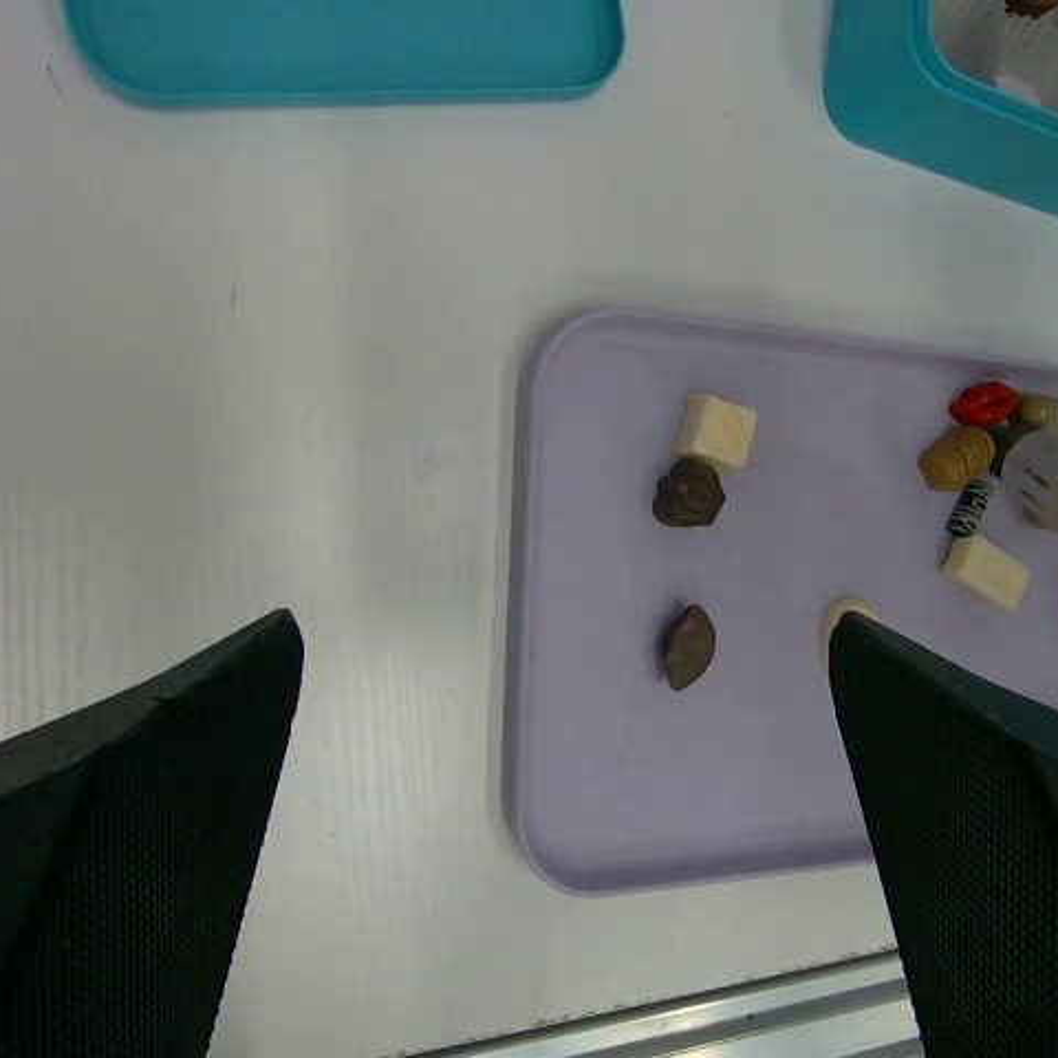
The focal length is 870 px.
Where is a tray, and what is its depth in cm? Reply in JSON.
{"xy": [642, 783], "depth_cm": 33.7}
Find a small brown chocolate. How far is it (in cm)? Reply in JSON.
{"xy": [686, 649], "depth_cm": 32.9}
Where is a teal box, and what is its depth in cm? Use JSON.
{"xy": [898, 100], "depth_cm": 33.1}
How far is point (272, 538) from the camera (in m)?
0.290
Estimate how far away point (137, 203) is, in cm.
27.3
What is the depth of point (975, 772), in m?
0.097
